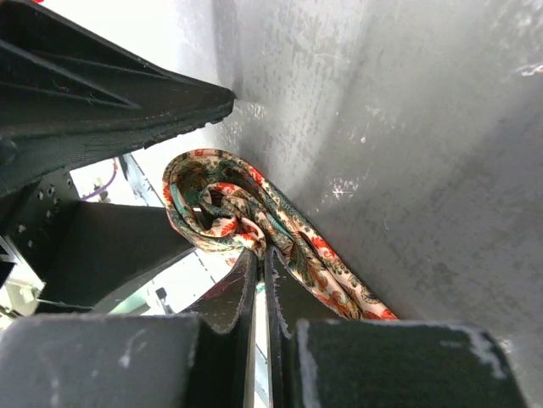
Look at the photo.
(1) Give me the depth of the spot at (420, 178).
Solution: 7.7 cm.
(2) How much distance separates the camera from the spot at (215, 119)?
Solution: 12.9 cm.
(3) How far off is the spot at (114, 144) from whoever took this picture?
Solution: 10.6 cm.
(4) hey which is further back, the spot at (48, 218) or the spot at (332, 17)
Solution: The spot at (48, 218).
(5) Find the depth of the spot at (254, 161).
Solution: 14.3 cm.
